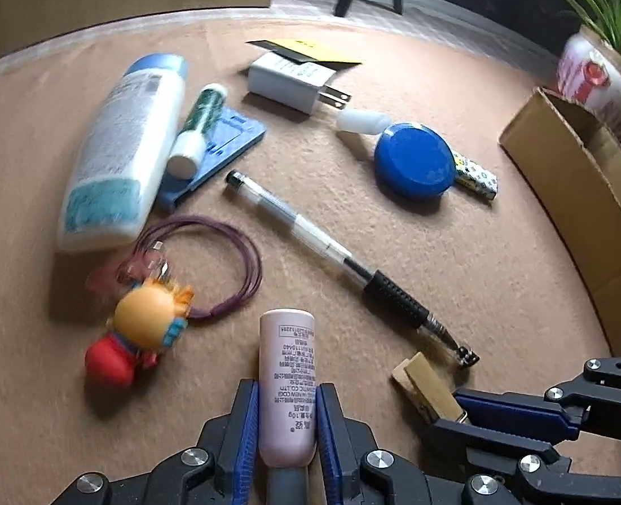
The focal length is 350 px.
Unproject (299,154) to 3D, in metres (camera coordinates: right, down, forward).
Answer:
(-0.005, -0.056, 0.192)

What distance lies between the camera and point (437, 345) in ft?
0.498

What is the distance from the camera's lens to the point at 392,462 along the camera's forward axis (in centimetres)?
7.2

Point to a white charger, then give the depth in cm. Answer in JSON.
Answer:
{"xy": [291, 78], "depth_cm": 19.6}

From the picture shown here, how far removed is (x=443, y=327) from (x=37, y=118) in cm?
27.4

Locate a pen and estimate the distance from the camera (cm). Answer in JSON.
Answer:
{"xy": [330, 253], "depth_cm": 15.8}

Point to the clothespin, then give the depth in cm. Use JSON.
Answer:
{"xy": [426, 389], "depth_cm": 12.7}

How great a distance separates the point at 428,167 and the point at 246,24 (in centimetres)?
21.7

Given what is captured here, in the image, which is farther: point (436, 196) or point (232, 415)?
point (436, 196)

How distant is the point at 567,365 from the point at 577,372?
0.045 ft

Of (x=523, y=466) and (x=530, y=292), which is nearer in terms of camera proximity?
(x=523, y=466)

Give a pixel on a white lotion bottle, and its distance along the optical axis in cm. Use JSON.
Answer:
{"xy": [127, 146], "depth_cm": 12.6}

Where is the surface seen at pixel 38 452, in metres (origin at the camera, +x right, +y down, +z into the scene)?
(-0.106, 0.073, 0.087)

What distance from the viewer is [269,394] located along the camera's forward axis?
0.105 m

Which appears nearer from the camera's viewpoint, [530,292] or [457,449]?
[457,449]

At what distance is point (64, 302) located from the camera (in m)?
0.120

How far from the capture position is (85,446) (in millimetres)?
95

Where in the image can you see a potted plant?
(601,84)

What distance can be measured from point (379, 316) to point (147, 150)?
12.3 cm

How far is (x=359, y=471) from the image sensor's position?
0.071 metres

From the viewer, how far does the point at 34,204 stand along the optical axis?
13.9 centimetres

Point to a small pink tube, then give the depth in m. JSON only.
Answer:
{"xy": [286, 366], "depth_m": 0.109}

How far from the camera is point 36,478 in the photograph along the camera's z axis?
0.265 feet
